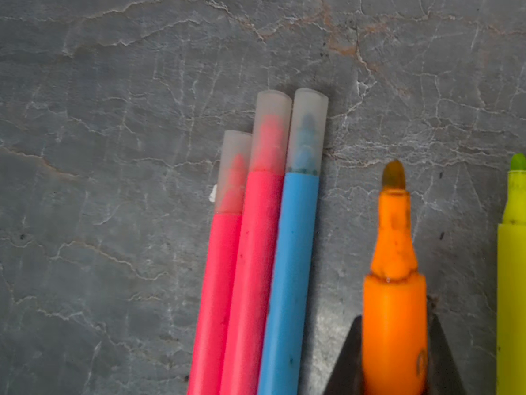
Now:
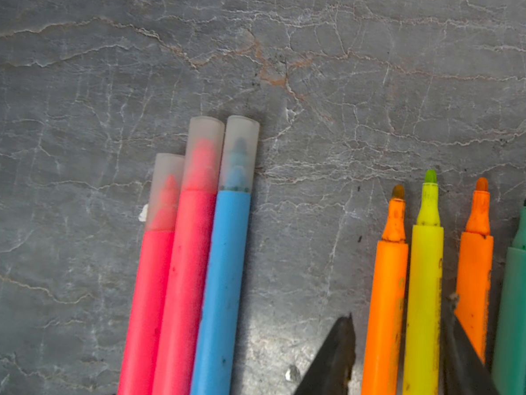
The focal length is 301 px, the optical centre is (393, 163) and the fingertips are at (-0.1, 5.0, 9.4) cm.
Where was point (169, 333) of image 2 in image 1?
[237, 324]
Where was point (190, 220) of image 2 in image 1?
[257, 203]
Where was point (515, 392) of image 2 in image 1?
out of view
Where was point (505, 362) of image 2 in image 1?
out of view
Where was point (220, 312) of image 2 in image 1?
[287, 307]
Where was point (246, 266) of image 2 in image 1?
[313, 258]
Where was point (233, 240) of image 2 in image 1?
[300, 228]
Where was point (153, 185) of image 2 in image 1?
[221, 164]
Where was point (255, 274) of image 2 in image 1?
[323, 266]
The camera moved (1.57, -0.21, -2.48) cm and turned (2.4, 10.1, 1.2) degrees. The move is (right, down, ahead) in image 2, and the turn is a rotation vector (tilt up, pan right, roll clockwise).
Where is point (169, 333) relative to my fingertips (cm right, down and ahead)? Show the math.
Match in image 1: (237, 324)
Lens distortion: small
With the camera's turn undone = (237, 324) rotated by (-2.4, -10.1, -1.2) degrees = (161, 366)
Disparity in y = 366 - 333 = 33 px
Pixels from centre = 366 - 163 = 203 px
Depth = (focal length * move down - pixels from centre * move ahead) / disparity = (301 * (-0.21) - 203 * (-2.48)) / 33 = (-63.21 - (-503.44)) / 33 = 440.23 / 33 = 13.3 cm
Right of the camera ~ -10.0 cm
Down from the camera ~ 7.1 cm
From the fingertips = (right, down, depth) - fingertips = (-10.0, 7.1, 13.3) - (-0.1, 5.0, 9.4) = (-9.9, 2.1, 3.9) cm
Would closing now pinch that exact spot? no
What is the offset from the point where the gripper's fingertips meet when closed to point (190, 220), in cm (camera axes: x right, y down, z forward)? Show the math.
Match in image 1: (257, 203)
Lens distortion: small
With the camera's turn undone = (257, 203) rotated by (-2.4, -10.1, -1.2) degrees = (187, 225)
Disparity in y = 225 - 220 = 5 px, too small to triangulate
Depth ~ 14.4 cm
Right of the camera ~ -9.8 cm
Down from the camera ~ 2.6 cm
From the fingertips = (right, down, depth) - fingertips = (-9.8, 2.6, 14.4) - (-0.1, 5.0, 9.4) = (-9.7, -2.4, 5.0) cm
Would closing now pinch that exact spot? no
